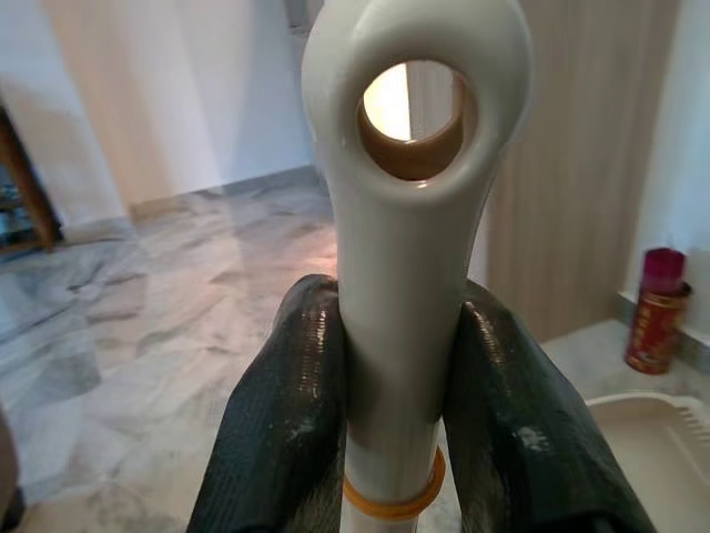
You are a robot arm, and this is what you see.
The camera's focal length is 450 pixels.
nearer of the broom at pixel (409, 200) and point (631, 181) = the broom at pixel (409, 200)
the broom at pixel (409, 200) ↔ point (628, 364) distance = 122.1 cm
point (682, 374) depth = 102.7 cm
